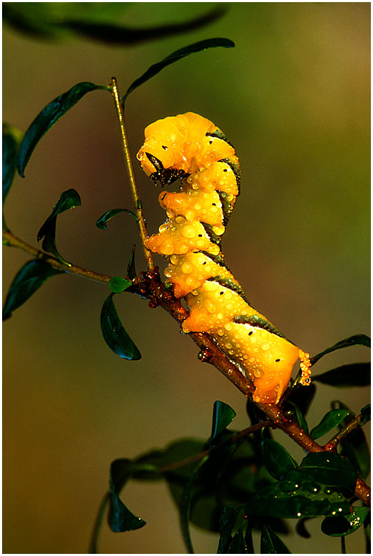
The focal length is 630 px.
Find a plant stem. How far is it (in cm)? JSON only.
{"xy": [131, 173], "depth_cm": 17.6}
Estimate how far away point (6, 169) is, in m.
0.17
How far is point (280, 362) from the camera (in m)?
0.19
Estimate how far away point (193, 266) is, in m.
0.19
